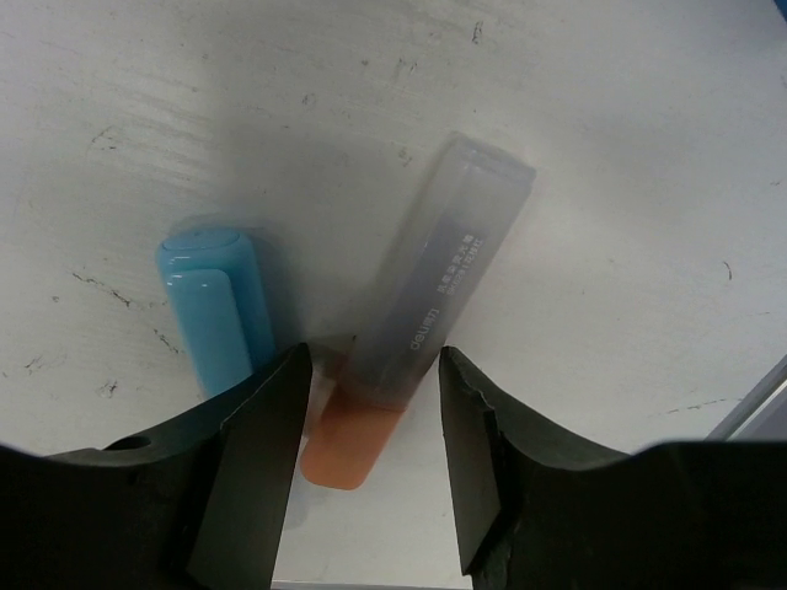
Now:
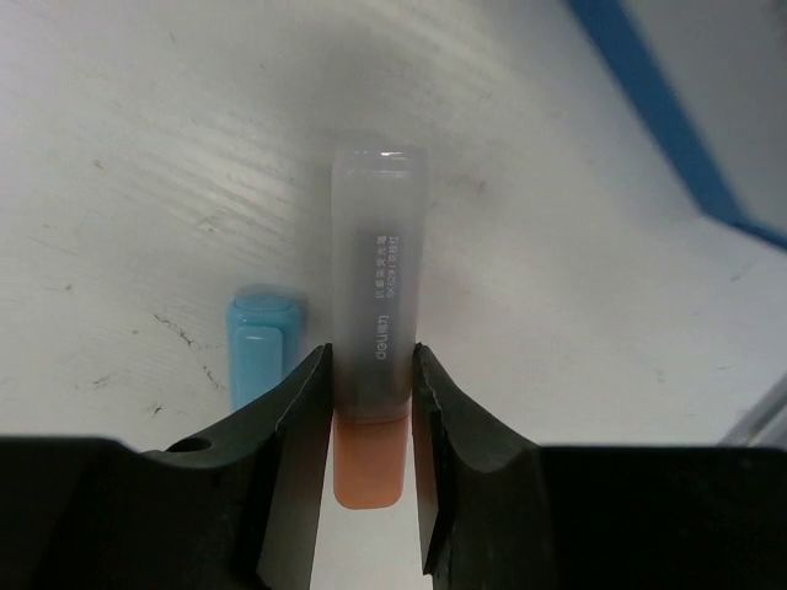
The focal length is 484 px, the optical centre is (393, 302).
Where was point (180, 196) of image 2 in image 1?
[55, 102]
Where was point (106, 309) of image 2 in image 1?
[8, 274]
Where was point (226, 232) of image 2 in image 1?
[135, 149]
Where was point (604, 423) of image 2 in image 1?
[657, 337]
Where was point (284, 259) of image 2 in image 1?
[221, 177]
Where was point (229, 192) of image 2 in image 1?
[122, 88]
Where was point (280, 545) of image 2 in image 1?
on the gripper
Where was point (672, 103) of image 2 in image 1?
out of view
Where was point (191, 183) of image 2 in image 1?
[65, 81]
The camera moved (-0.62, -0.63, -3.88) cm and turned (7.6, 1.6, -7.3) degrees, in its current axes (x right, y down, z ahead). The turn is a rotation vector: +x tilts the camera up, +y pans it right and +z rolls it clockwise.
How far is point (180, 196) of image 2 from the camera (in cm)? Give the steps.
Same point in image 1: (55, 102)
Lens distortion: small
Corrected for the turn = (55, 102) rotated by (-7.6, -1.6, 7.3) degrees = (76, 130)
Disparity in x = 76 − 180 = -104 px
Pixels from centre = 76 − 393 = -317 px
Depth = (focal length × move right − pixels from centre × move ahead) / disparity = (484 × (-0.62) − (-317) × (-3.88)) / (-104) = (-300.08 − 1229.96) / (-104) = -1530.04 / (-104) = 14.7 cm
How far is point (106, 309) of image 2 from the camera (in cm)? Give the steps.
Same point in image 1: (8, 274)
Lens distortion: small
Corrected for the turn = (8, 274) rotated by (-7.6, -1.6, 7.3) degrees = (-10, 288)
Disparity in x = -10 − 106 = -116 px
Pixels from centre = -10 − 393 = -403 px
Depth = (focal length × move right − pixels from centre × move ahead) / disparity = (484 × (-0.62) − (-403) × (-3.88)) / (-116) = (-300.08 − 1563.64) / (-116) = -1863.72 / (-116) = 16.1 cm
